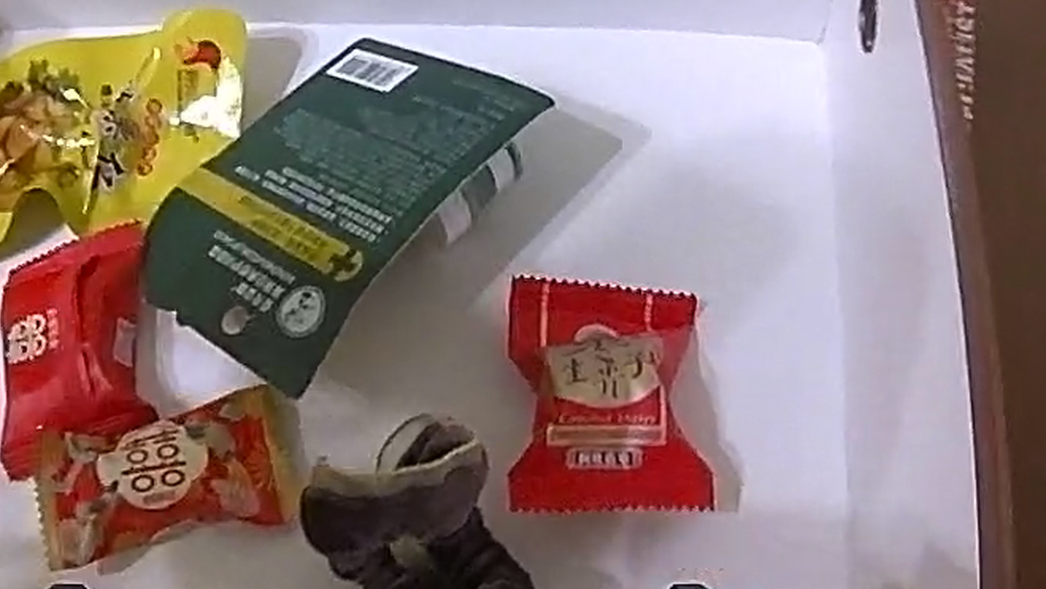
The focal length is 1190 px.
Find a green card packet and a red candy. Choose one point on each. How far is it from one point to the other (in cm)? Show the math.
Green card packet: pixel (353, 191), depth ≈ 31.2 cm
Red candy: pixel (67, 350), depth ≈ 31.4 cm
Difference in the image plane ≈ 8.8 cm
Depth difference = 31.4 - 31.2 = 0.2 cm
Distance = √(difference in the image plane² + depth difference²) = √(8.8² + 0.2²) = 8.8 cm
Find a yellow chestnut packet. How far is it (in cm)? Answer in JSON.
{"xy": [83, 135], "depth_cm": 34.6}
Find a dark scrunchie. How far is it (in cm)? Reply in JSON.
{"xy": [424, 556], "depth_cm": 25.5}
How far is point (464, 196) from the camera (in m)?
0.314
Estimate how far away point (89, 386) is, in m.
0.310
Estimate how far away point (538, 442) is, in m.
0.275
